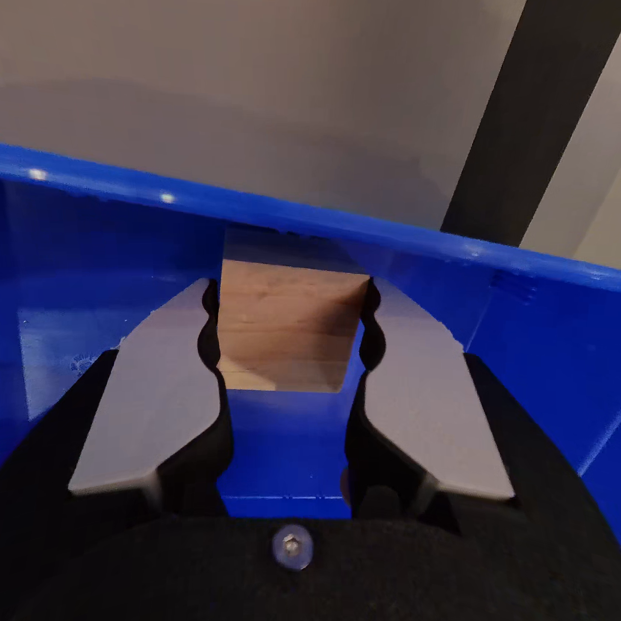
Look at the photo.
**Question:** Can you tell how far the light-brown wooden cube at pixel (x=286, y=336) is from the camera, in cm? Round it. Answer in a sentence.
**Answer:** The light-brown wooden cube at pixel (x=286, y=336) has a depth from the camera of 12 cm.

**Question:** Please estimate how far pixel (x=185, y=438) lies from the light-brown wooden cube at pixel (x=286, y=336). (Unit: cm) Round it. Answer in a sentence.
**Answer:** The distance separating pixel (x=185, y=438) and the light-brown wooden cube at pixel (x=286, y=336) is roughly 6 cm.

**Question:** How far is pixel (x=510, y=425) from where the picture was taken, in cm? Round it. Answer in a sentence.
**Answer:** From the viewpoint of this photo, pixel (x=510, y=425) is 7 cm away.

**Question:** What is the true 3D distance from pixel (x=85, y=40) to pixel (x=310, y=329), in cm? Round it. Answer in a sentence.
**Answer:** Between pixel (x=85, y=40) and pixel (x=310, y=329), the distance is 13 cm.

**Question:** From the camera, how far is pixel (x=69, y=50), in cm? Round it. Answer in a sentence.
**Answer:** Pixel (x=69, y=50) is at a depth of 12 cm.

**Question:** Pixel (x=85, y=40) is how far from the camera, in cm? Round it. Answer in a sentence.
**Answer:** The picture puts pixel (x=85, y=40) at a depth of 12 cm.

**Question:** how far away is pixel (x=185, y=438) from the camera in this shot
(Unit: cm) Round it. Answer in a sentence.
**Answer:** Looking through the camera, pixel (x=185, y=438) is about 7 cm away.

